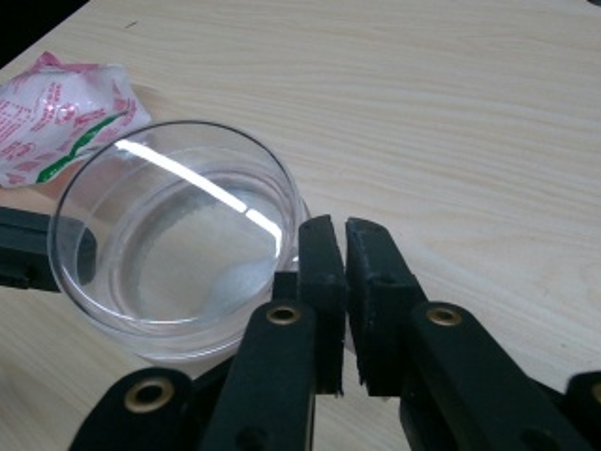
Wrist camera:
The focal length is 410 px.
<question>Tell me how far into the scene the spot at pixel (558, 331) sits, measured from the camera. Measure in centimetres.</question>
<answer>18.8</answer>
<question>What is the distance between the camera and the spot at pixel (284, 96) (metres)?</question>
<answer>0.324</answer>
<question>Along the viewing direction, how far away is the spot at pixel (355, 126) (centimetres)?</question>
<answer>28.9</answer>
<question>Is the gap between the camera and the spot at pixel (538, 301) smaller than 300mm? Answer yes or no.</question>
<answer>yes</answer>
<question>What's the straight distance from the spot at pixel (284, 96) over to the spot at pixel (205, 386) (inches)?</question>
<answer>11.4</answer>
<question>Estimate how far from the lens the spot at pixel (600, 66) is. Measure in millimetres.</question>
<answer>274</answer>
